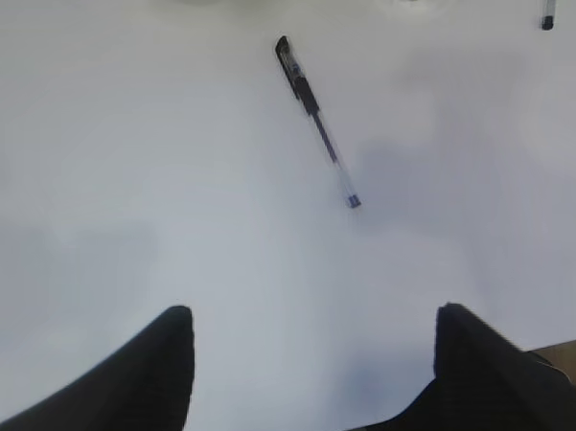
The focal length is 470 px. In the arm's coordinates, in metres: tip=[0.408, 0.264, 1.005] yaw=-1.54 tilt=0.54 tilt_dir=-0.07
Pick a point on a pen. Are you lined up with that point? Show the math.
Pen: pixel (299, 83)
Spot straight below the gripper: (291, 310)
Offset right in the image ≈ 0.003 m
Offset up in the image ≈ 0.178 m
Image right, in the arm's axes = (cos(yaw), sin(yaw)) = (cos(-1.54), sin(-1.54)) = (0.031, -1.000)
Image up, in the arm's axes = (-sin(yaw), cos(yaw)) = (1.000, 0.031)
Move = offset right · image right + offset up · image up = 0.003 · (0.031, -1.000) + 0.178 · (1.000, 0.031) = (0.178, 0.003) m
Target = tip + move = (0.408, 0.264) + (0.178, 0.003) = (0.586, 0.267) m
Length of the move = √(0.178² + 0.003²) = 0.178 m
Lined up (within 0.02 m)? 0.178 ≥ 0.02, so no
